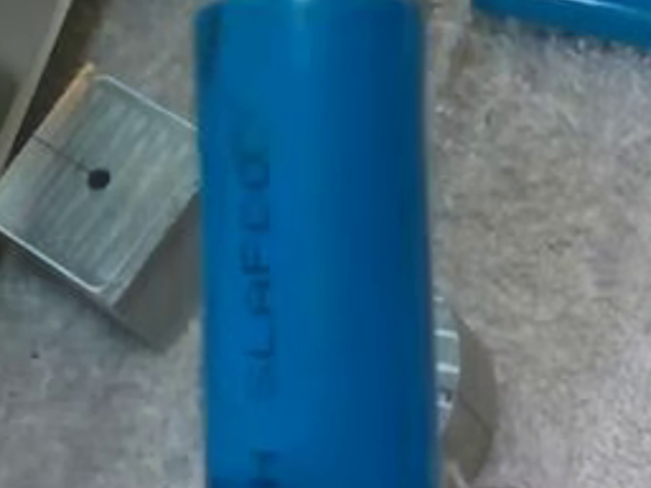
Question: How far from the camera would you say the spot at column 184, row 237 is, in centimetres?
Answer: Estimated at 30.4 cm.

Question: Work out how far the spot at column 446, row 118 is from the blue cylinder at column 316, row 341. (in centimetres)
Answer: It comes to 22.7 cm.

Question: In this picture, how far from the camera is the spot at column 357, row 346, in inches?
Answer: Roughly 3.8 in.

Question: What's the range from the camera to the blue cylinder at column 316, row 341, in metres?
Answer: I'd estimate 0.096 m.

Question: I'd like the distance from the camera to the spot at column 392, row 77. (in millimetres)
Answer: Around 100 mm.

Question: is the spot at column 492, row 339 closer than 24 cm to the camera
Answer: no

